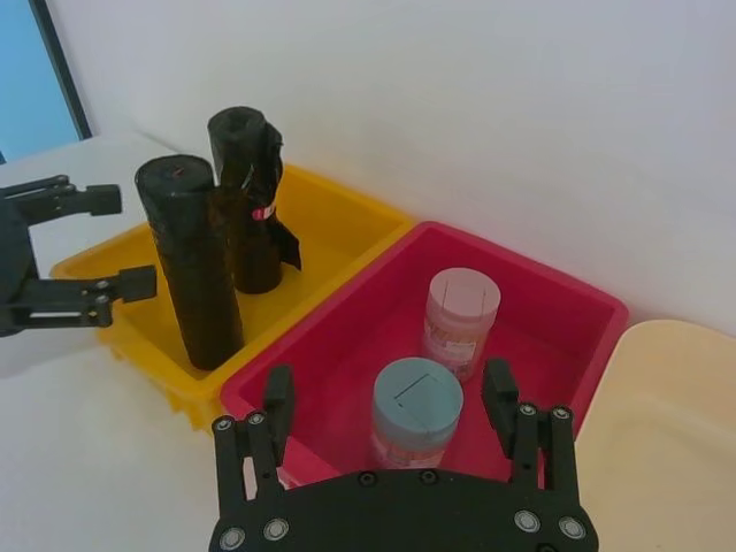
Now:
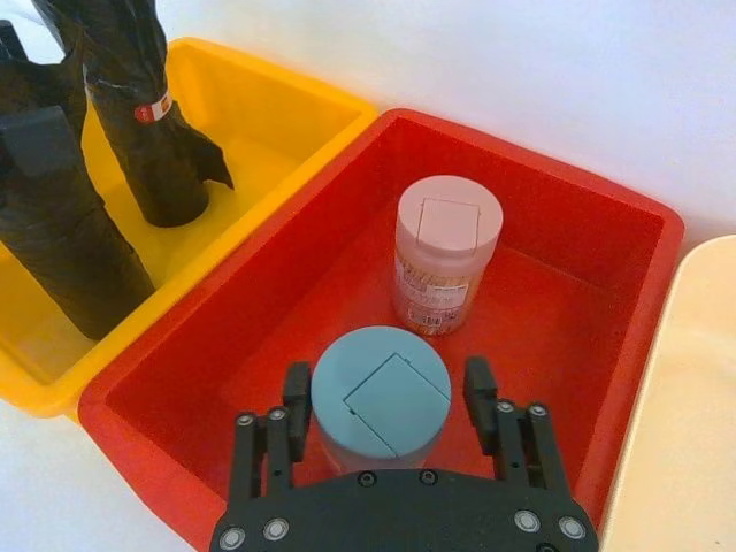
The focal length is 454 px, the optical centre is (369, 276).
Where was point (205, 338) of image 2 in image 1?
[292, 365]
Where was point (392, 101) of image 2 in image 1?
[424, 216]
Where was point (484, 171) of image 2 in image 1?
[489, 268]
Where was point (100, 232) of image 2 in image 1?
[229, 289]
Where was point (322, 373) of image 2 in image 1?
[380, 380]
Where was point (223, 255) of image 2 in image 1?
[310, 310]
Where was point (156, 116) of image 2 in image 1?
[265, 216]
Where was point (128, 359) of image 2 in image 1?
[250, 369]
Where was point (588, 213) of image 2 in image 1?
[563, 301]
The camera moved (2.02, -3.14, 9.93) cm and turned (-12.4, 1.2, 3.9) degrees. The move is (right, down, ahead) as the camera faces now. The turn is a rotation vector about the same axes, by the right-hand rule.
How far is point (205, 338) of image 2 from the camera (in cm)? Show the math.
Same point in image 1: (292, 365)
Lens distortion: small
With the camera's turn undone = (292, 365) rotated by (12.4, -1.2, -3.9) degrees = (287, 271)
Disparity in x = 287 − 205 = 82 px
Pixels from centre = 287 − 369 = -82 px
Depth = (focal length × move right − pixels from centre × move ahead) ÷ disparity = (454 × 2.02 − (-82) × 9.93) ÷ 82 = (917.08 − (-814.26)) ÷ 82 = 1731.34 ÷ 82 = 21.1 cm
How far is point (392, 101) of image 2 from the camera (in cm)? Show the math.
Same point in image 1: (424, 216)
Lens distortion: small
With the camera's turn undone = (424, 216) rotated by (12.4, -1.2, -3.9) degrees = (409, 108)
Disparity in x = 409 − 392 = 17 px
Pixels from centre = 409 − 369 = 40 px
Depth = (focal length × move right − pixels from centre × move ahead) ÷ disparity = (454 × 2.02 − 40 × 9.93) ÷ 17 = (917.08 − 397.2) ÷ 17 = 519.88 ÷ 17 = 30.6 cm
